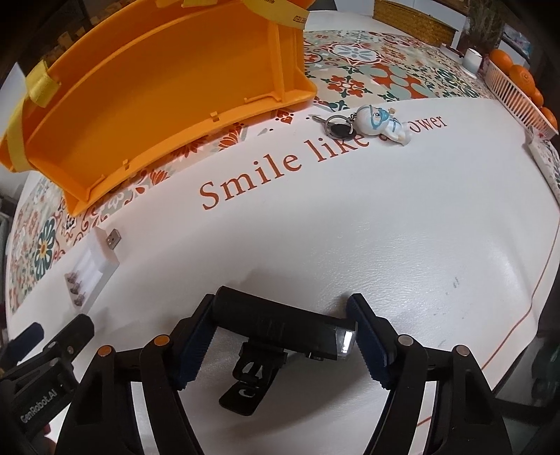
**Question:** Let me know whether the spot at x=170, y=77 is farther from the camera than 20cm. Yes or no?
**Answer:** no

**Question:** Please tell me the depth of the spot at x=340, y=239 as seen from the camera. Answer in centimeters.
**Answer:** 13.6cm

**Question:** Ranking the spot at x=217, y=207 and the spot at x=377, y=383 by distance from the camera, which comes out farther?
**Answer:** the spot at x=217, y=207

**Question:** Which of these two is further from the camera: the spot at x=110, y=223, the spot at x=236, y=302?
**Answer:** the spot at x=110, y=223

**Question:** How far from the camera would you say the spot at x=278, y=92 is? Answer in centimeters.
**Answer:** 15.7cm

